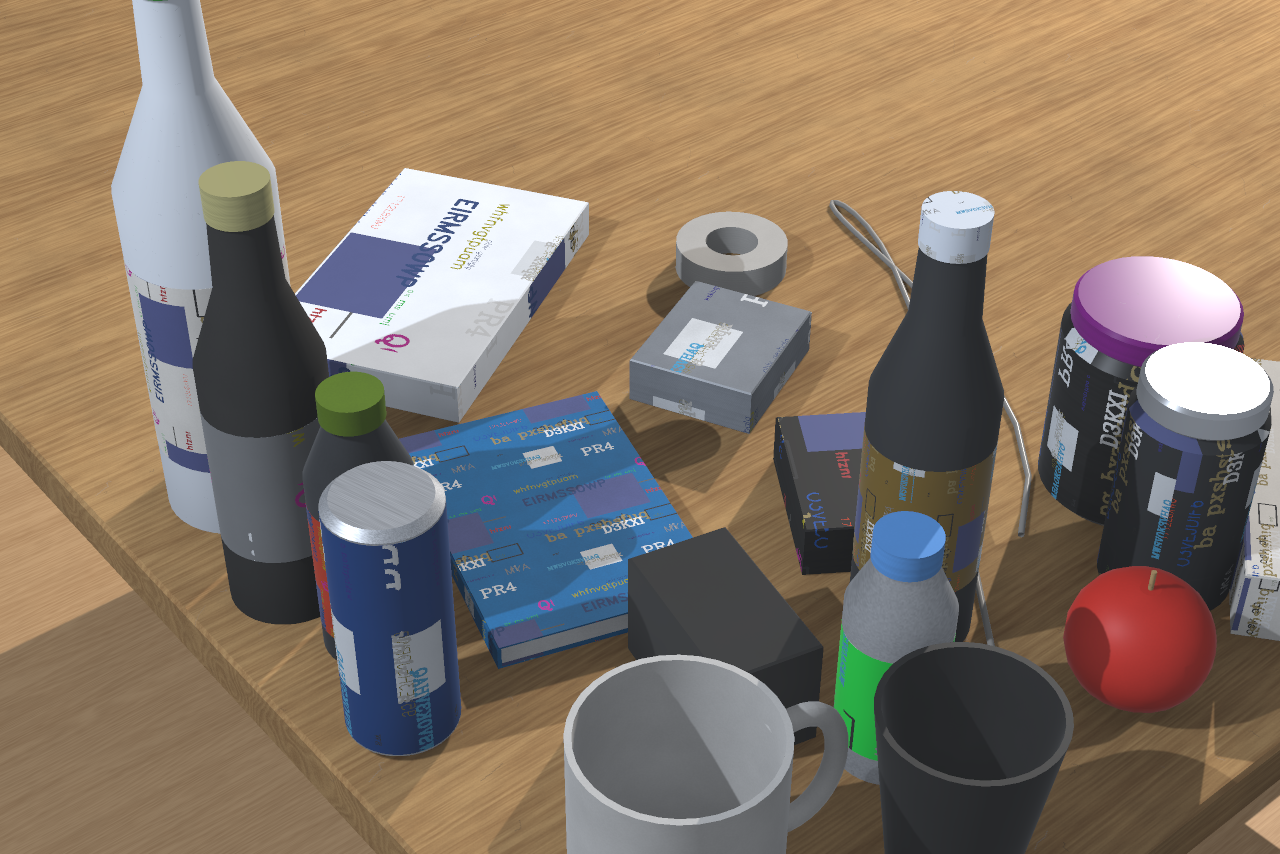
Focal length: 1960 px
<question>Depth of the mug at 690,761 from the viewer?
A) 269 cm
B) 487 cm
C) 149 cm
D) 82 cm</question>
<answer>D</answer>
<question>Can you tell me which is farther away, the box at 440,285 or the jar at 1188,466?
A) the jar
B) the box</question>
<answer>B</answer>
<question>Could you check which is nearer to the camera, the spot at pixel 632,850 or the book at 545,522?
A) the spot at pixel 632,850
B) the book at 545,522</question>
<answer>A</answer>
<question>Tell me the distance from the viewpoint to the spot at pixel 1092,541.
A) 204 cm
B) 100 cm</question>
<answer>B</answer>
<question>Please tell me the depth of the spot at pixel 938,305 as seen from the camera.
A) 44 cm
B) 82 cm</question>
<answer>B</answer>
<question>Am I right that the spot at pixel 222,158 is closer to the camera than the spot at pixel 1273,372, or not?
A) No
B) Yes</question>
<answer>B</answer>
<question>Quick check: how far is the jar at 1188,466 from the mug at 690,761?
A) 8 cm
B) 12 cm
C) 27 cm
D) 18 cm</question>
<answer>C</answer>
